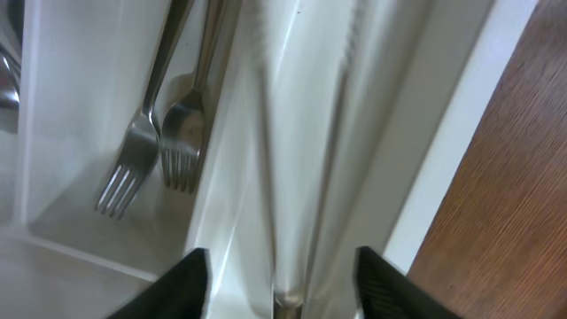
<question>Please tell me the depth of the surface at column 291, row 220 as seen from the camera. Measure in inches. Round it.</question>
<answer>8 inches.</answer>
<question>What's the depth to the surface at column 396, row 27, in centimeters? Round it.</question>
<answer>16 centimeters.</answer>
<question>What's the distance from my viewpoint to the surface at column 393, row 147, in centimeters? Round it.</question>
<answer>16 centimeters.</answer>
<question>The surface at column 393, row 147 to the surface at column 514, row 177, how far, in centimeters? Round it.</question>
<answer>9 centimeters.</answer>
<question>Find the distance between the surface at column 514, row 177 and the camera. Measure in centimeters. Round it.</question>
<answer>18 centimeters.</answer>
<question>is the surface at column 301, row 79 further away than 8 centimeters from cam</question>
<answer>Yep.</answer>
